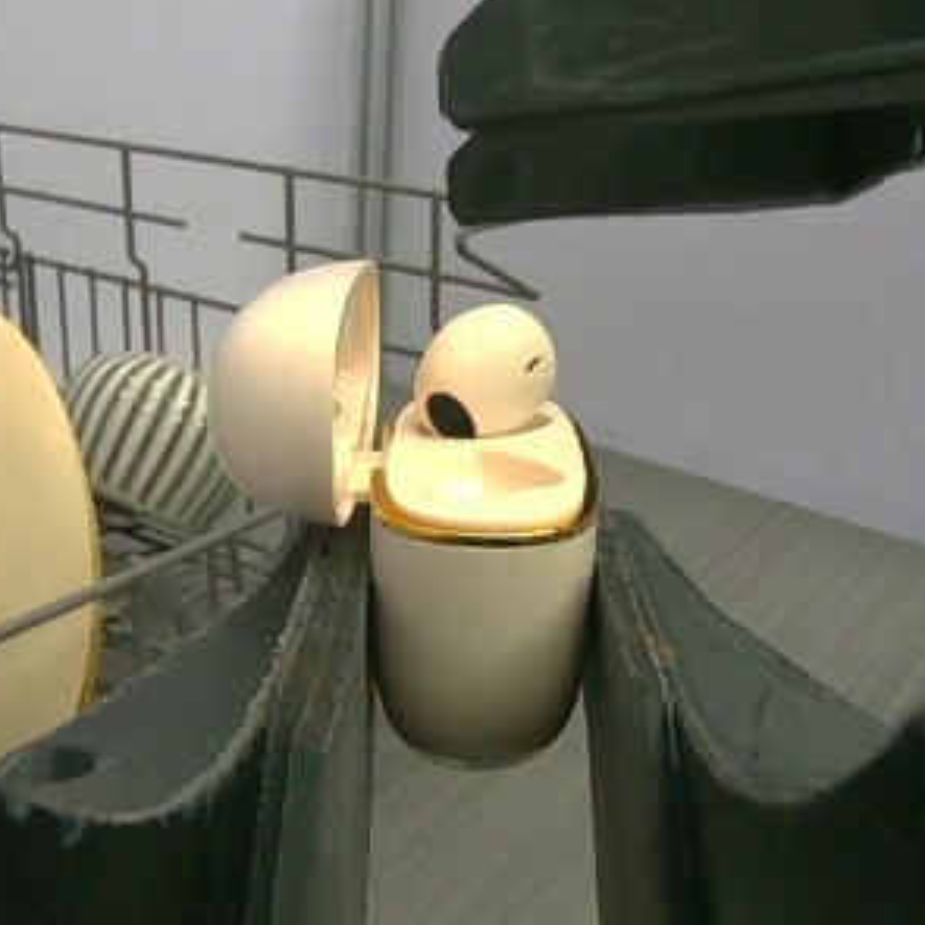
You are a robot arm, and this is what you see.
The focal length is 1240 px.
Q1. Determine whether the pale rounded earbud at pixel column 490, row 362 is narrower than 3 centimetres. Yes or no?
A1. Yes

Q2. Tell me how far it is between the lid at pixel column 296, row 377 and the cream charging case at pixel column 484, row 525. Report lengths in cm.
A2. The estimated distance from the cream charging case at pixel column 484, row 525 to the lid at pixel column 296, row 377 is 2.2 centimetres.

